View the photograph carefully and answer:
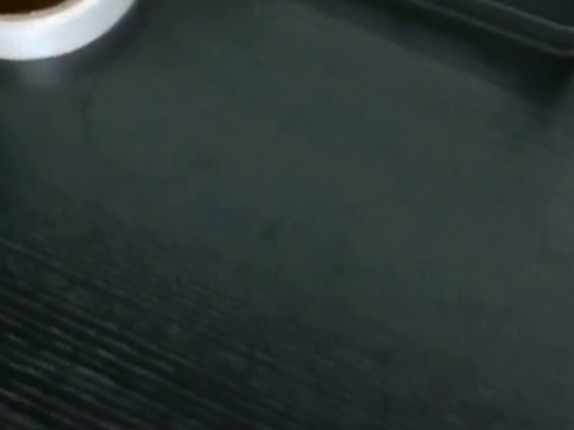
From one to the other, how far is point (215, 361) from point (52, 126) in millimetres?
113

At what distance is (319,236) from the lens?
38.5 centimetres

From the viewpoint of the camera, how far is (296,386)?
0.362 metres

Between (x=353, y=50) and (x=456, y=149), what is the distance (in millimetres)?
57

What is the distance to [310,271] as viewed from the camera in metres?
0.379

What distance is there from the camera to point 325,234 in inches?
15.16

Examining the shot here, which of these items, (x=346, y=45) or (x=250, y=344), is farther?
(x=346, y=45)

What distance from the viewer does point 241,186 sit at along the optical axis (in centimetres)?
39.3

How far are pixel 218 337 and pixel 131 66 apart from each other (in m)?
0.116

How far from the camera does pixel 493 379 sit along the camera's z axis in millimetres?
362

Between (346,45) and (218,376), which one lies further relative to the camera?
(346,45)

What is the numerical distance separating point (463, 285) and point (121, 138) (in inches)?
5.39

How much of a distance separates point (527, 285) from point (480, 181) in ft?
0.140

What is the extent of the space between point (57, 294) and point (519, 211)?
167 mm

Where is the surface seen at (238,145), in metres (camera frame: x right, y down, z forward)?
(-0.018, -0.026, 0.400)

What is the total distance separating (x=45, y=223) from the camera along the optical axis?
388 millimetres

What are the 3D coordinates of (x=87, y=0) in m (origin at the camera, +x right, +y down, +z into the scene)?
(-0.076, -0.081, 0.409)

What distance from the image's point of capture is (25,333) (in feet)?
1.216

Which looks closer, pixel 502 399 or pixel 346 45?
pixel 502 399

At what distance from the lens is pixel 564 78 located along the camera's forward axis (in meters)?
0.411

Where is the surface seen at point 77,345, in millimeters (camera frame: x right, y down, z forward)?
(-73, 45, 368)
